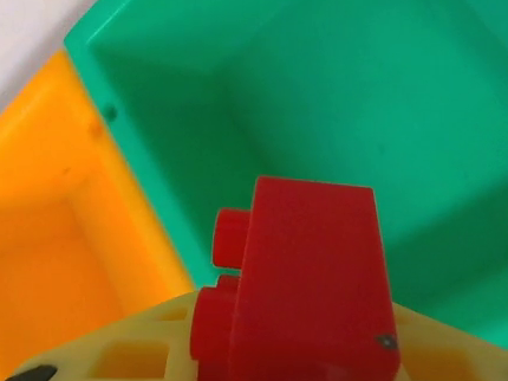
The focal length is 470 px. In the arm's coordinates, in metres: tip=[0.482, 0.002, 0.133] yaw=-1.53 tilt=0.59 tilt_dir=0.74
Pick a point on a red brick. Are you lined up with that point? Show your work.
Red brick: pixel (308, 304)
Where the gripper would land: (387, 223)
Offset right in the picture: about 0.016 m, ignoring height (the point only appears left of the landing spot because of the viewpoint)
Offset up in the picture: about 0.014 m, ignoring height (the point only appears below the landing spot because of the viewpoint)
Picture right, in the arm's axes = (cos(yaw), sin(yaw)) = (cos(-1.53), sin(-1.53)) = (0.041, -0.999)
Picture up, in the arm's axes = (-sin(yaw), cos(yaw)) = (0.999, 0.041)
Move = offset right * picture right + offset up * picture up = 0.016 * (0.041, -0.999) + 0.014 * (0.999, 0.041) = (0.015, -0.015) m
Target = tip + move = (0.482, 0.002) + (0.015, -0.015) = (0.497, -0.013) m
Distance to move = sqrt(0.015^2 + (-0.015)^2) = 0.021 m
Lined up (within 0.02 m)? 0.021 >= 0.02, so no
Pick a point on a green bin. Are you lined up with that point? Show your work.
Green bin: pixel (373, 103)
Where the gripper would land: (387, 223)
Offset right in the picture: about -0.007 m
Offset up in the picture: about 0.051 m
Picture right, in the arm's axes = (cos(yaw), sin(yaw)) = (cos(-1.53), sin(-1.53)) = (0.041, -0.999)
Picture up, in the arm's axes = (-sin(yaw), cos(yaw)) = (0.999, 0.041)
Move = offset right * picture right + offset up * picture up = -0.007 * (0.041, -0.999) + 0.051 * (0.999, 0.041) = (0.051, 0.009) m
Target = tip + move = (0.482, 0.002) + (0.051, 0.009) = (0.533, 0.011) m
Distance to move = sqrt(0.051^2 + 0.009^2) = 0.052 m
Lined up (within 0.02 m)? 0.052 >= 0.02, so no
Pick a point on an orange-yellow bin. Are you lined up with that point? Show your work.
Orange-yellow bin: pixel (19, 257)
Where the gripper would land: (387, 223)
Offset right in the picture: about -0.171 m
Offset up in the picture: about -0.023 m
Picture right, in the arm's axes = (cos(yaw), sin(yaw)) = (cos(-1.53), sin(-1.53)) = (0.041, -0.999)
Picture up, in the arm's axes = (-sin(yaw), cos(yaw)) = (0.999, 0.041)
Move = offset right * picture right + offset up * picture up = -0.171 * (0.041, -0.999) + (-0.023) * (0.999, 0.041) = (-0.030, 0.170) m
Target = tip + move = (0.482, 0.002) + (-0.030, 0.170) = (0.452, 0.172) m
Distance to move = sqrt((-0.030)^2 + 0.170^2) = 0.173 m
Lined up (within 0.02 m)? 0.173 >= 0.02, so no
